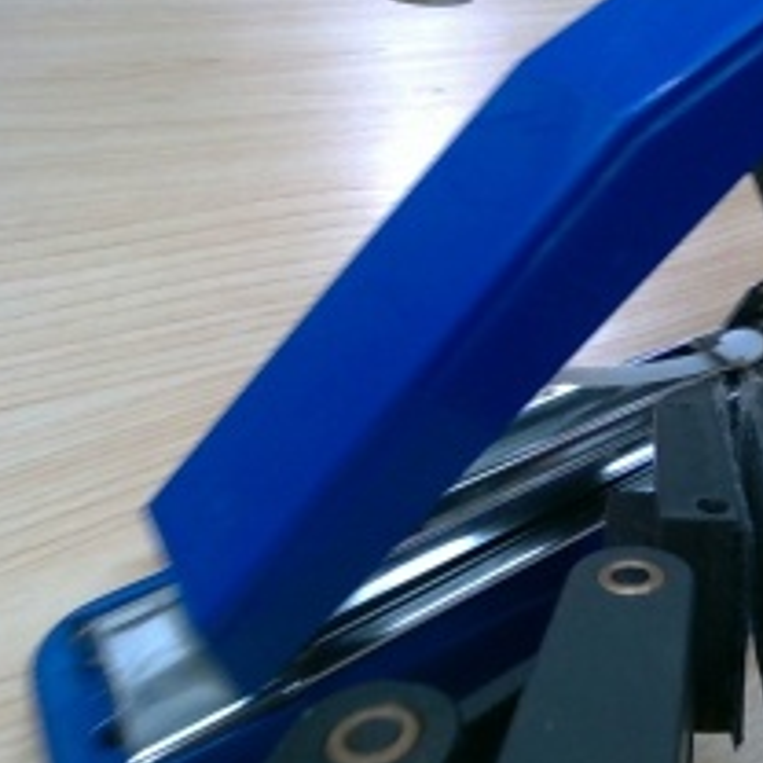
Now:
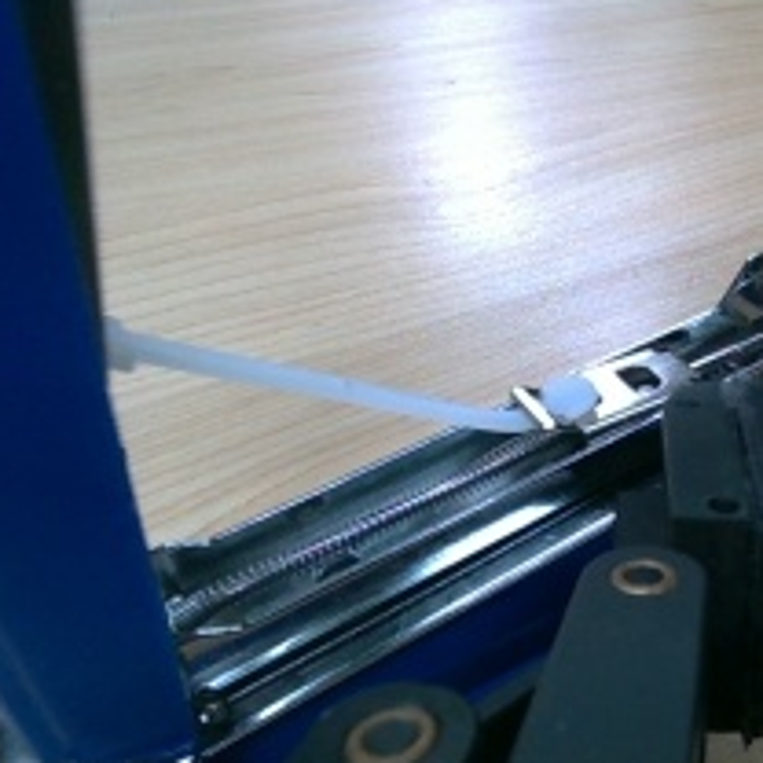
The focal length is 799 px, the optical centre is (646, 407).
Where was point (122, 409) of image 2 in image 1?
[149, 391]
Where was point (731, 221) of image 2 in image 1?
[712, 241]
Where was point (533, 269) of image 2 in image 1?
hidden
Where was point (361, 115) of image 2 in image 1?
[354, 117]
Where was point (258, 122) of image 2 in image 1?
[252, 118]
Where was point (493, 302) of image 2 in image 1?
hidden
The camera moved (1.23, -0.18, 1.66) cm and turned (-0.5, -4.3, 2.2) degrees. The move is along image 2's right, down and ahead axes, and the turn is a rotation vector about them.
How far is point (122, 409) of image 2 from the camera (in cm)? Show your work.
In image 1: (149, 391)
Lens distortion: small
Without the rotation = (149, 391) rotated by (0.5, 4.3, -2.2) degrees = (228, 402)
Parallax in x = 228 - 122 = 106 px
Pixels from centre = 228 - 646 = -418 px
Depth = (focal length · move right - pixels from centre · move ahead) / parallax = (799 · 1.23 - (-418) · 1.66) / 106 = (982.77 - (-693.88)) / 106 = 1676.65 / 106 = 15.8 cm
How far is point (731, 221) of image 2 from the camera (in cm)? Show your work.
In image 1: (712, 241)
Lens distortion: small
Without the rotation = (712, 241) rotated by (0.5, 4.3, -2.2) degrees = (766, 229)
Parallax in x = 766 - 731 = 35 px
Pixels from centre = 766 - 646 = 120 px
Depth = (focal length · move right - pixels from centre · move ahead) / parallax = (799 · 1.23 - 120 · 1.66) / 35 = (982.77 - 199.2) / 35 = 783.57 / 35 = 22.4 cm
